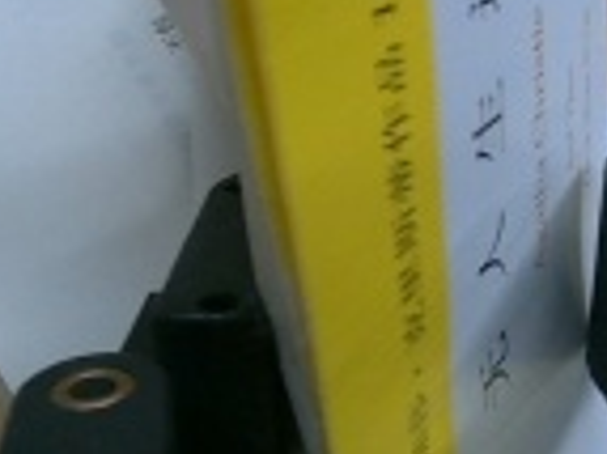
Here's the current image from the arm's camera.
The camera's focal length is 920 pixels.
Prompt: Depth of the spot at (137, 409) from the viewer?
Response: 7.2 centimeters

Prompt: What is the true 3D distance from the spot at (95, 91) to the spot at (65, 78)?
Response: 0.5 centimeters

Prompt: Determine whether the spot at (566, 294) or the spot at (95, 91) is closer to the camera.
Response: the spot at (566, 294)

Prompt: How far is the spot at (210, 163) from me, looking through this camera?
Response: 13.4 centimeters

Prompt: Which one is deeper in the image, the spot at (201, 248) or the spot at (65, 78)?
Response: the spot at (65, 78)

